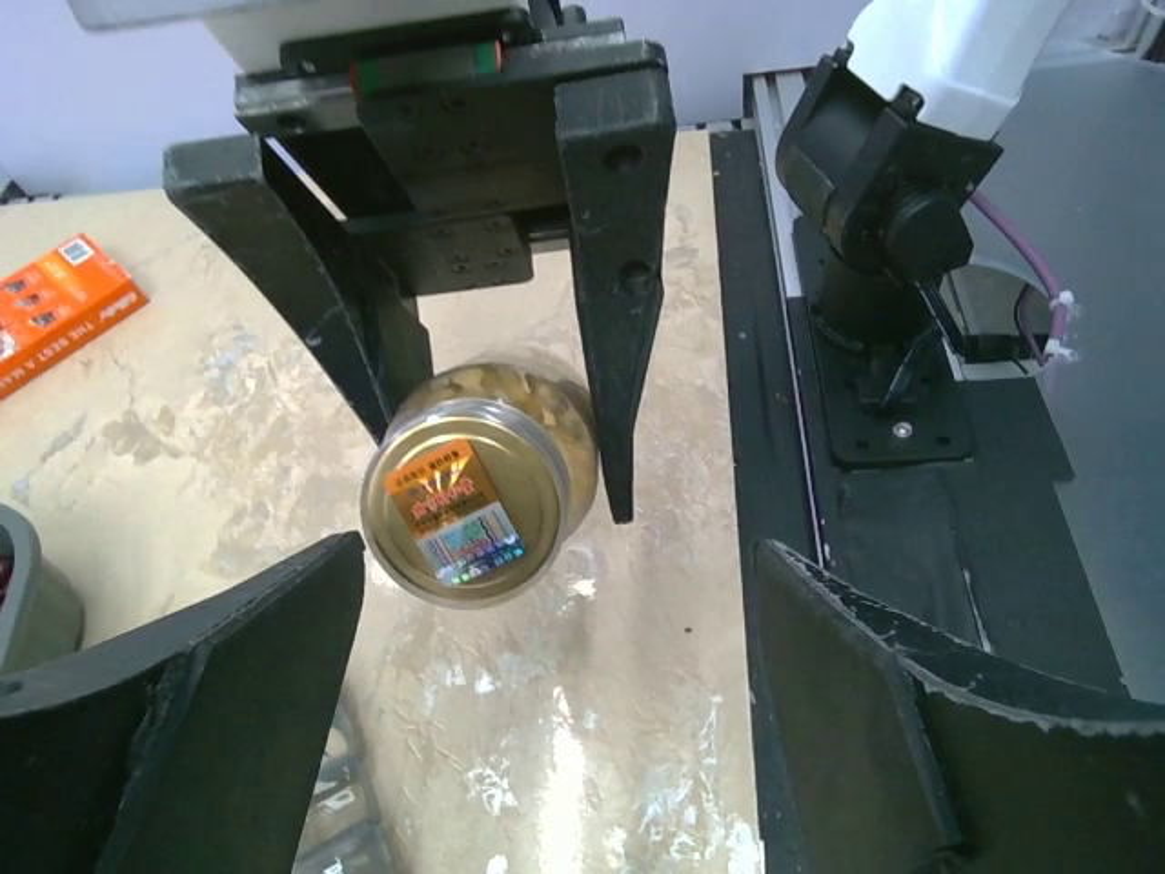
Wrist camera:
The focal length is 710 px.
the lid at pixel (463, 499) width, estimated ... 39 mm.
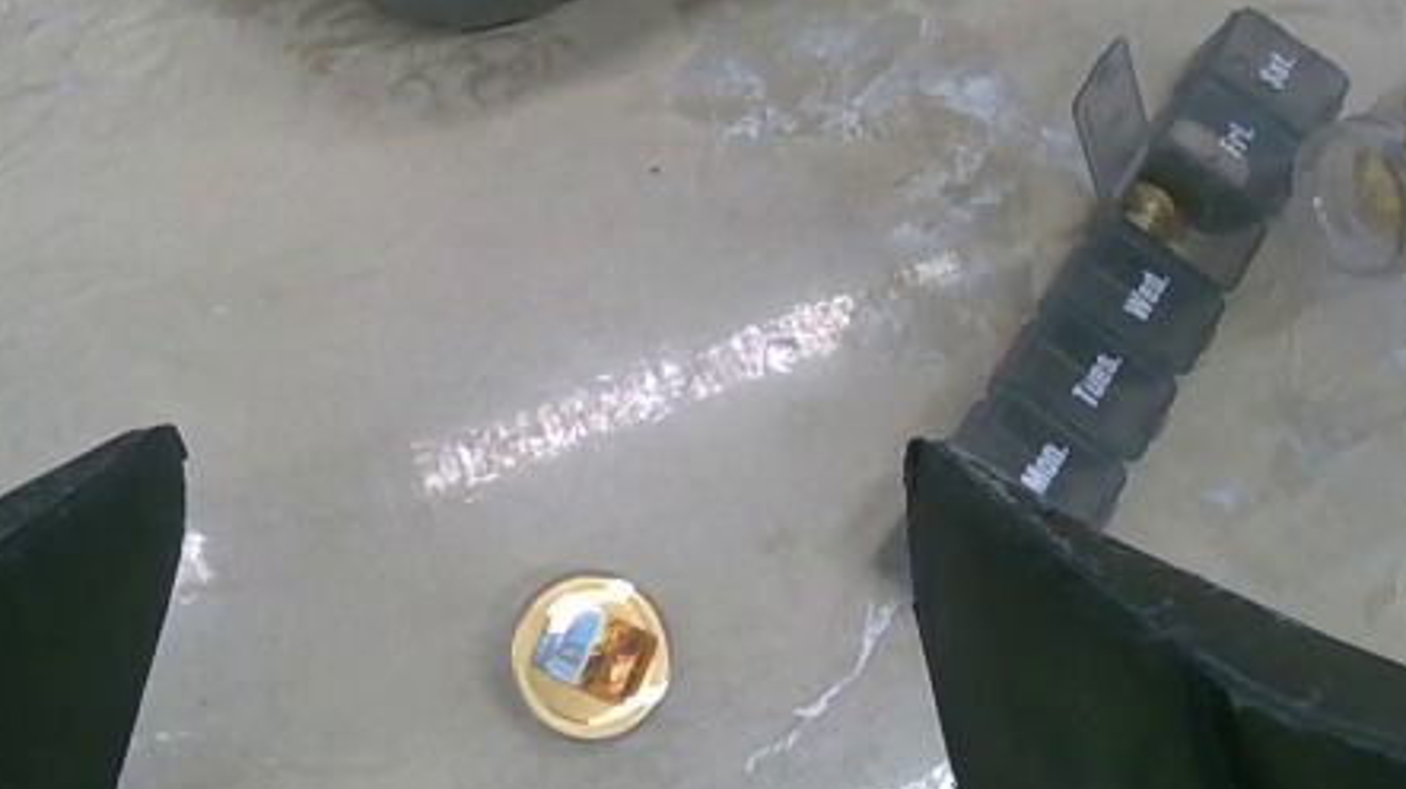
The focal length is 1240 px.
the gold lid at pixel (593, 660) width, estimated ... 36 mm.
